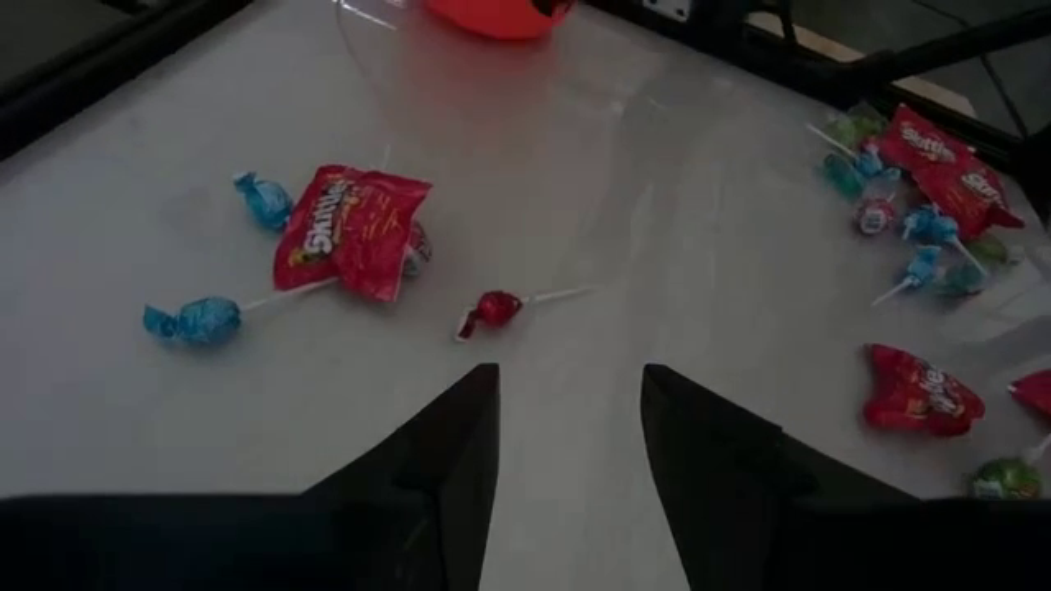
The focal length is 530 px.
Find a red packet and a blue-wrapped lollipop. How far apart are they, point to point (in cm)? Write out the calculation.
Red packet: pixel (922, 401), depth ≈ 30.3 cm
Blue-wrapped lollipop: pixel (268, 199), depth ≈ 27.8 cm
Gap across the image ≈ 38.0 cm
Depth gap = 30.3 - 27.8 = 2.5 cm
Straight-line distance = sqrt(gap across the image^2 + depth gap^2) = sqrt(38.0^2 + 2.5^2) = 38.1 cm
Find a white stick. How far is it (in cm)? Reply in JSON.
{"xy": [307, 288], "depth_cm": 27.1}
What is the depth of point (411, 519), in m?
0.049
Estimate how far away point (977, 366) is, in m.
0.366
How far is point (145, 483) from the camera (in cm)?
20.5
